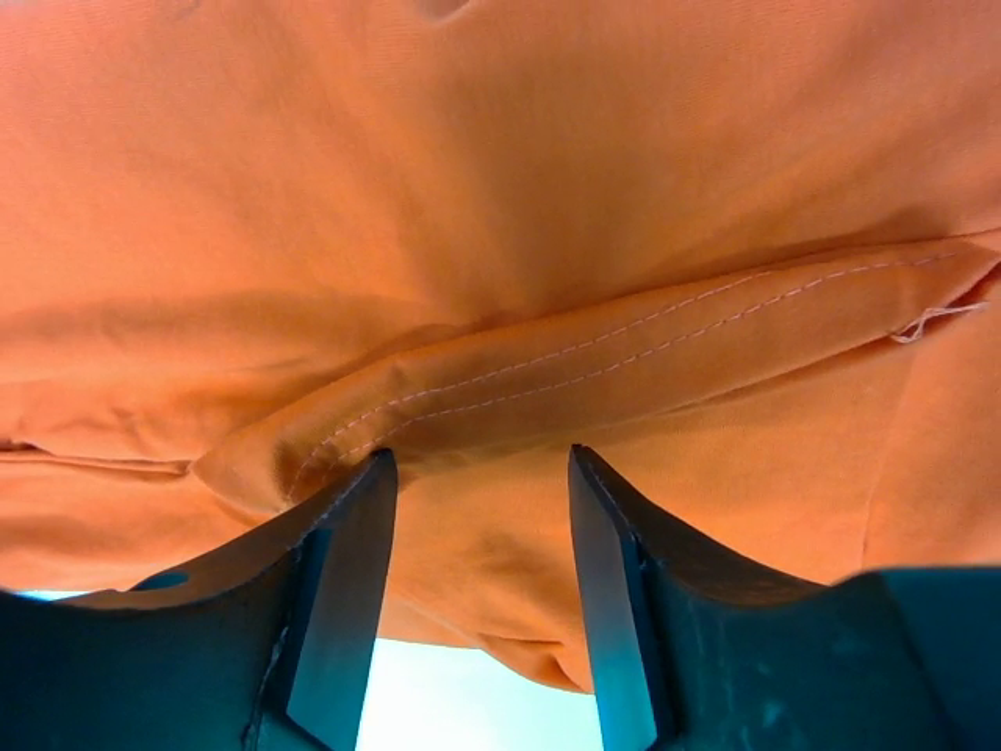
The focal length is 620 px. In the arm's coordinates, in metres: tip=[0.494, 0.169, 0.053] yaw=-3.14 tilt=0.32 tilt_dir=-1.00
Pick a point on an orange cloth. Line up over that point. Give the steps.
Orange cloth: pixel (474, 235)
Spot straight below the gripper: (483, 455)
Offset right in the image ≈ -0.001 m
Offset up in the image ≈ 0.054 m
Image right, in the arm's axes = (cos(yaw), sin(yaw)) = (cos(-3.14), sin(-3.14)) = (-1.000, -0.002)
Image up, in the arm's axes = (-sin(yaw), cos(yaw)) = (0.002, -1.000)
Move = offset right · image right + offset up · image up = -0.001 · (-1.000, -0.002) + 0.054 · (0.002, -1.000) = (0.001, -0.054) m
New position = tip + move = (0.494, 0.169) + (0.001, -0.054) = (0.495, 0.115) m
Distance to move = √(0.001² + (-0.054)²) = 0.054 m
Lined up before moving (within 0.02 m)? 0.054 ≥ 0.02, so no
